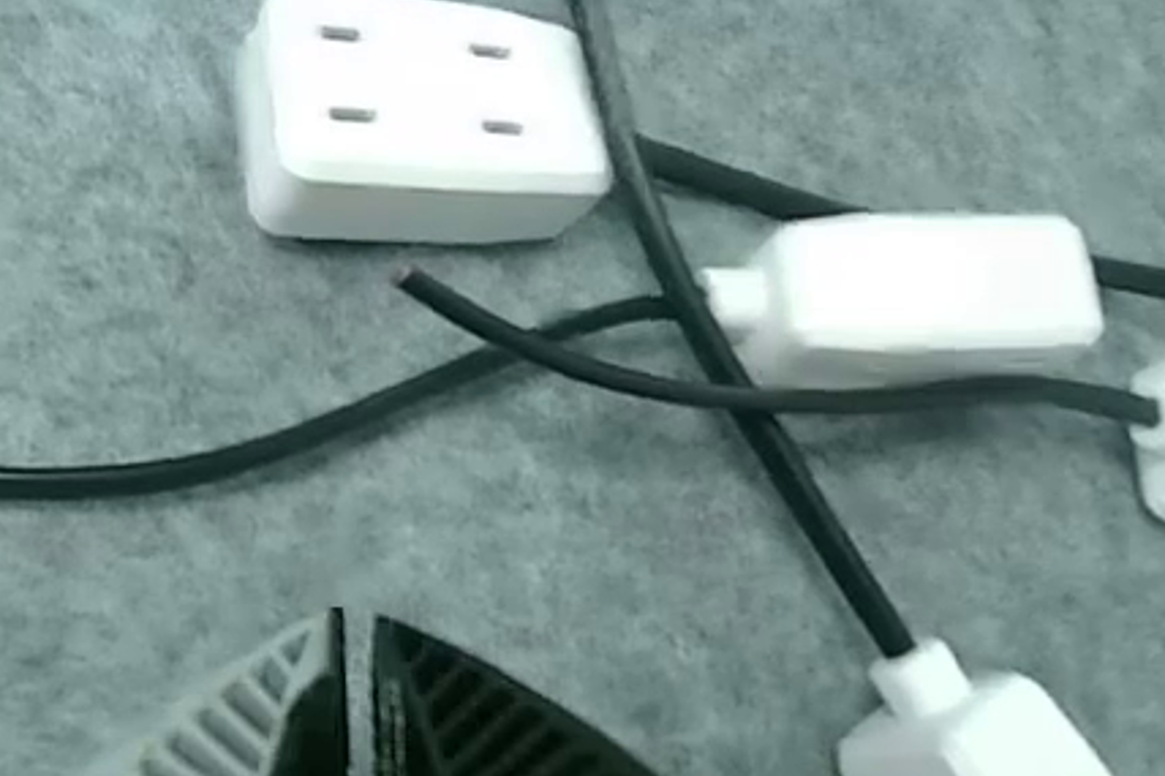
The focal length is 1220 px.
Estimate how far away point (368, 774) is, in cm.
15.3
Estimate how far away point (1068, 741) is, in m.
0.15
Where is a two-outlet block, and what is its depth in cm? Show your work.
Location: (425, 118)
Opposite edges: (234, 108), (598, 119)
Apparent span = sqrt((598 - 234)**2 + (119 - 108)**2) = 364 px
Actual span ~ 5.0 cm
Distance = focal length * actual span / apparent span = 1220 * 5.0 / 364 = 16.8 cm
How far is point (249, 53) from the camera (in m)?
0.17
